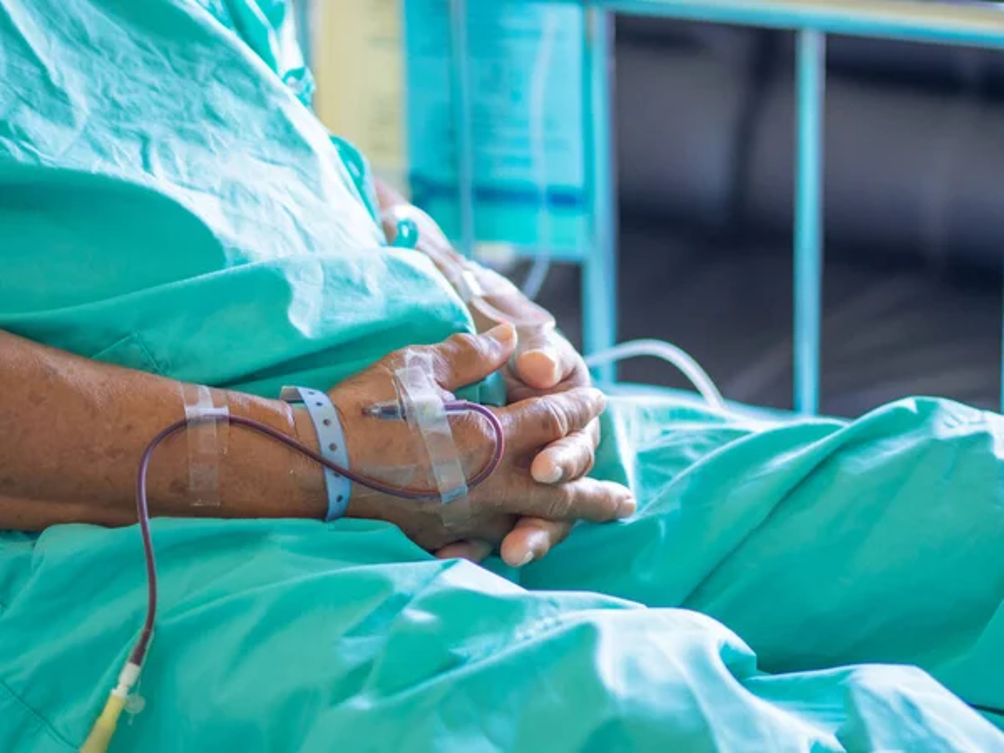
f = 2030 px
* **distance from camera to the medical adhesive tape seen at <432, 427>:** 1.12 m
* **the iv tubing seen at <668, 357> depth (from camera):** 1.55 m
* **grip width for the medical adhesive tape seen at <432, 427>:** 0.02 m
